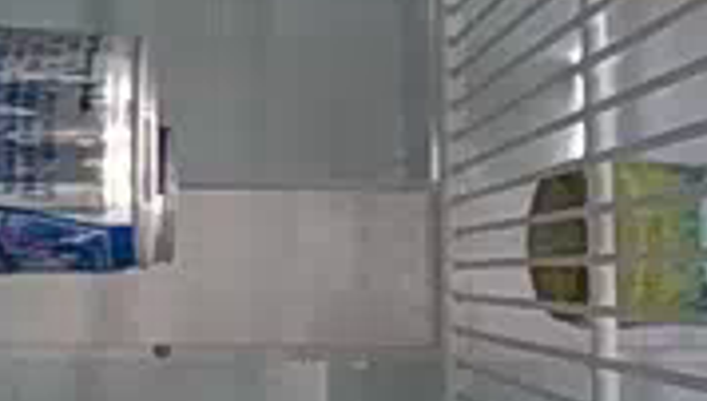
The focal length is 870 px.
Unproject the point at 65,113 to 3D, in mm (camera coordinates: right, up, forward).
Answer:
(-56, 17, 161)

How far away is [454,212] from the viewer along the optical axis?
45.6cm

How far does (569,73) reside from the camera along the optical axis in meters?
0.33

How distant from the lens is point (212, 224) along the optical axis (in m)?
0.46

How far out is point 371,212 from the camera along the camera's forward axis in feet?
1.54

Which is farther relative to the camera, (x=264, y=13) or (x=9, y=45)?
(x=264, y=13)

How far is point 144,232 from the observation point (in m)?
0.17

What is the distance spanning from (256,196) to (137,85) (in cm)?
29.4

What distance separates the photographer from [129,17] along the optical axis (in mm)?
465

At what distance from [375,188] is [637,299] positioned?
196 millimetres

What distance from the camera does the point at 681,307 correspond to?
0.28m

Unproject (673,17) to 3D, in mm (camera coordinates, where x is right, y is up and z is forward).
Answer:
(89, 52, 259)

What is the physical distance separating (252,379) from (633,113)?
0.858 ft

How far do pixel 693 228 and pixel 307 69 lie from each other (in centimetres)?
25.5

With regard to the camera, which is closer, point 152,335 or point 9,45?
point 9,45

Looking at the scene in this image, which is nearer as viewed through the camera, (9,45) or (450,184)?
(9,45)

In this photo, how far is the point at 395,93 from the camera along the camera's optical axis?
0.48 meters

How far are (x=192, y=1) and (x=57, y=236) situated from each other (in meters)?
0.33

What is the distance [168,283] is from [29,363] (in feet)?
0.28

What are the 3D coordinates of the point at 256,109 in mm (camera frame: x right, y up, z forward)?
(-55, 50, 472)

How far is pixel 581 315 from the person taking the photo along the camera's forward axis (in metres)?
0.31
